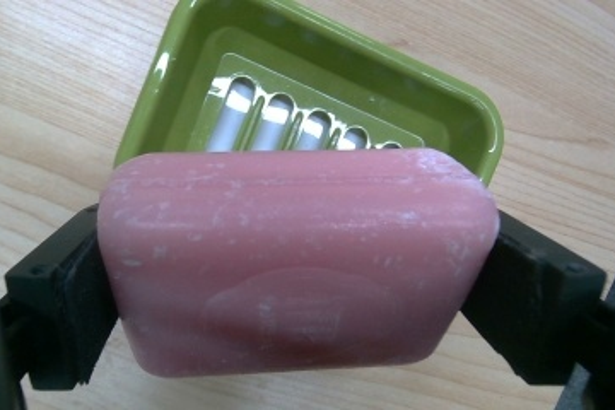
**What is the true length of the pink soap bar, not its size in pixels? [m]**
Estimated 0.066 m.

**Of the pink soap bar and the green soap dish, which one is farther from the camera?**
The green soap dish, I'd say.

